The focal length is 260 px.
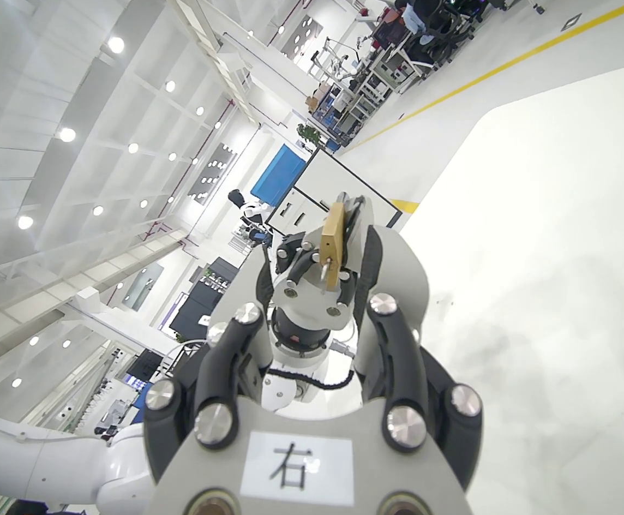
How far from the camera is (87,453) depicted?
15.08 inches

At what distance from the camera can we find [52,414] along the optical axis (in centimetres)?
517.3

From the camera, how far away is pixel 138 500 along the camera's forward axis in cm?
36.8

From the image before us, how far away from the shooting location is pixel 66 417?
5437 millimetres

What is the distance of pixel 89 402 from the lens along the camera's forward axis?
6.017m

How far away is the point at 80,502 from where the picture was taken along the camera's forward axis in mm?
347

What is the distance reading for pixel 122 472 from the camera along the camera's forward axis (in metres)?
0.388

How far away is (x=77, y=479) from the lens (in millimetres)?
349
